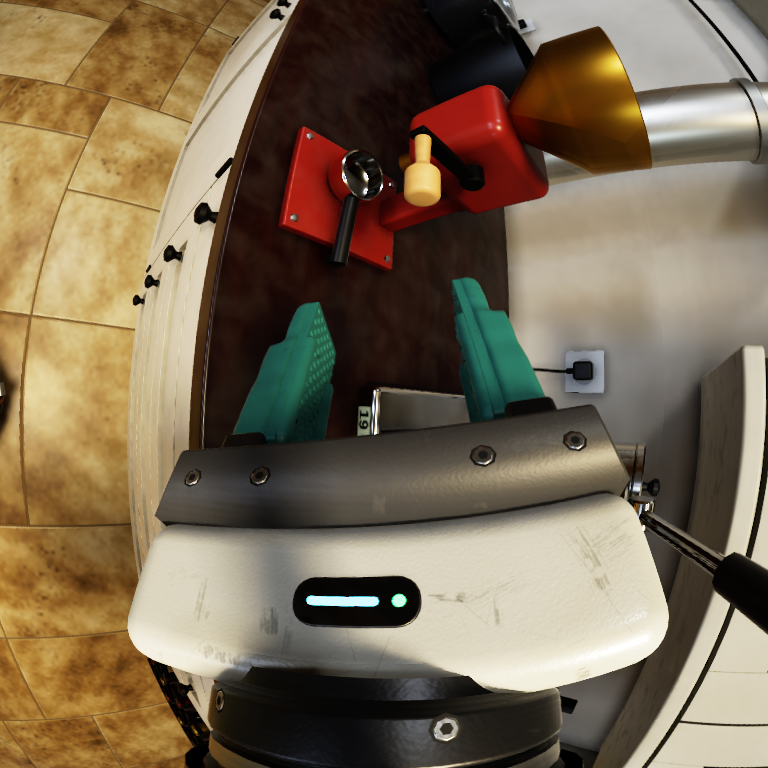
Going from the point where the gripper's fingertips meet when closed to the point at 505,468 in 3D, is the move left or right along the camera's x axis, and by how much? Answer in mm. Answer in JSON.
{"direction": "right", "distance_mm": 18}

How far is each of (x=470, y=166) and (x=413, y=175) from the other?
0.091 metres

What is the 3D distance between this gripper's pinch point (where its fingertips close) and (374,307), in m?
0.293

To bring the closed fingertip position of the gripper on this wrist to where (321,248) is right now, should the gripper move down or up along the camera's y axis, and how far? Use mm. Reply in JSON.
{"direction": "up", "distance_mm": 122}

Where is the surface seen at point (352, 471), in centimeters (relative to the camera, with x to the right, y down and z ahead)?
(-0.6, 1.6, 6.4)

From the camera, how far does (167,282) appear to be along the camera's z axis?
550mm

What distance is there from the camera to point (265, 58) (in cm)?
46.5

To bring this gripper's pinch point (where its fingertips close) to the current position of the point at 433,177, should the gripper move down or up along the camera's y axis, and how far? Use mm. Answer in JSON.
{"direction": "up", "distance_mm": 103}

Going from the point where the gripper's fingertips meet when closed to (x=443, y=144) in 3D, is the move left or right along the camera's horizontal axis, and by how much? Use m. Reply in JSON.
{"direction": "right", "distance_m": 0.041}

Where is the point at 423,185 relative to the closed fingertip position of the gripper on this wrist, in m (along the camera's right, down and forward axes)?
(0.022, -0.095, 0.046)

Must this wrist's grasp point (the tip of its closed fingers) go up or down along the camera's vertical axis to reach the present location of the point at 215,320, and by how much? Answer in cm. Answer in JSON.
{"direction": "up", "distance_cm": 2.8}

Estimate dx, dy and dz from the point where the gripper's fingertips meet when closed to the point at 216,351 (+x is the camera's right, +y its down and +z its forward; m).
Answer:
(-0.149, 0.000, 0.138)

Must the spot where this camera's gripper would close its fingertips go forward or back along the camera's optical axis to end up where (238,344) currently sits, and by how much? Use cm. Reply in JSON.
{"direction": "forward", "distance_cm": 15.4}

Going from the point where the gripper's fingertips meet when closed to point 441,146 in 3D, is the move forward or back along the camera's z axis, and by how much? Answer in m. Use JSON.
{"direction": "forward", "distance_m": 0.068}

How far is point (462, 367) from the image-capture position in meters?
0.131

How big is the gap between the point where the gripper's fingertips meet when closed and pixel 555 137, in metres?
0.201

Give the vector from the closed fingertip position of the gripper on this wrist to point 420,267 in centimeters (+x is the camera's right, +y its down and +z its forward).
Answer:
(5.1, -14.4, 35.6)

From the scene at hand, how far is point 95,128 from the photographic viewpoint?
69.2 cm

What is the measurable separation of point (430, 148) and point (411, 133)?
1.9 cm
